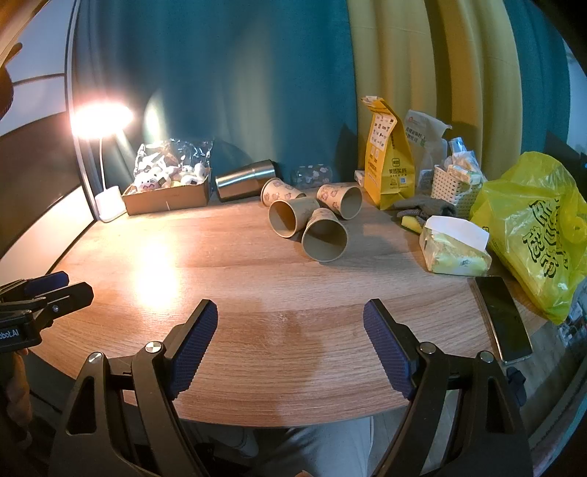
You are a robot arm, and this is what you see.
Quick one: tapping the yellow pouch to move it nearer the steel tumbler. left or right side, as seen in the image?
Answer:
right
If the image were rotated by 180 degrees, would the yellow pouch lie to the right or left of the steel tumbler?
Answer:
left
